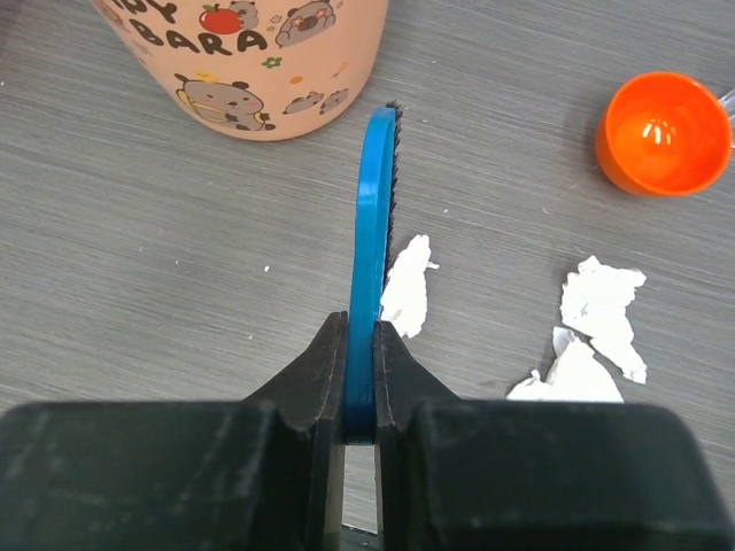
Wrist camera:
Q1. What's nearer the camera in this picture, pixel [600, 379] or pixel [709, 55]?
A1. pixel [600, 379]

Q2. what depth is pixel [369, 357] at
Give it in meters.
A2. ~0.122 m

Q3. Depth reading at pixel [404, 187]? Give it in meters.
A3. ~0.420 m

Q4. What's the z-distance of pixel [92, 282] from the camera? Give it in meters.
A4. ~0.395 m

Q5. Please estimate how far pixel [709, 55] lies from pixel [226, 339]. Give it in meters.
A5. ~0.552 m

Q6. What's the distance to pixel [226, 339] from the camera position? Give it in meters.
A6. ~0.393 m

